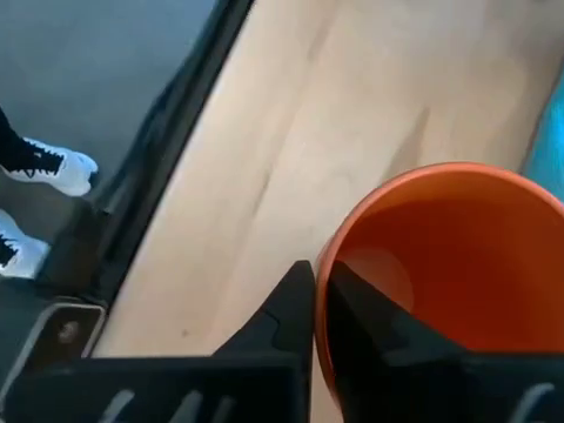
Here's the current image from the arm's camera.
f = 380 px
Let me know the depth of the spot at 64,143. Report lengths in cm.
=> 115.4 cm.
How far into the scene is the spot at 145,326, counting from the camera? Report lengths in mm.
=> 197 mm.
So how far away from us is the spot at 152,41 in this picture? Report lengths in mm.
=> 1240 mm.
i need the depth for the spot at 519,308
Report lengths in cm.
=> 12.2 cm.
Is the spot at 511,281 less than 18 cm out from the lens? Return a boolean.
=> True
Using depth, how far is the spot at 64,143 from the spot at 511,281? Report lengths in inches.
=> 50.6 in.
